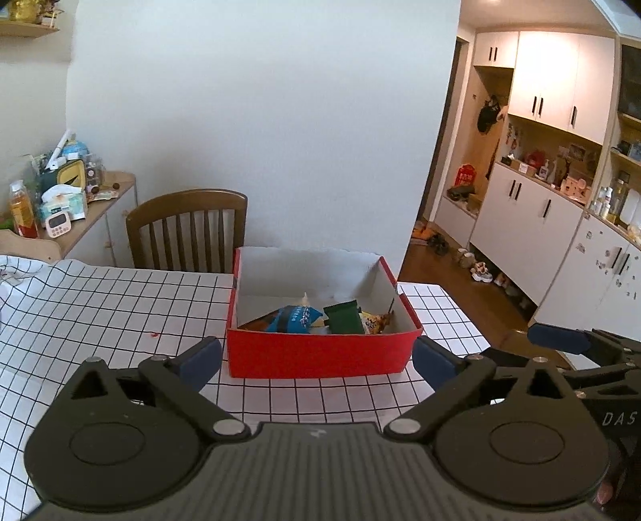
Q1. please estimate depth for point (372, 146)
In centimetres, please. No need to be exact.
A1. 118cm

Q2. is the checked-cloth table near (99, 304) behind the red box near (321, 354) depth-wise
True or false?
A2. true

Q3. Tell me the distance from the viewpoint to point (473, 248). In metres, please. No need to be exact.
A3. 2.55m

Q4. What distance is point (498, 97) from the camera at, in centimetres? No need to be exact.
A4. 229cm

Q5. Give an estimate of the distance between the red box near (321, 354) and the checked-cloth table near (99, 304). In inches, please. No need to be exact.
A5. 18in

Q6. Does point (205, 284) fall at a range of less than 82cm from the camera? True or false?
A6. true

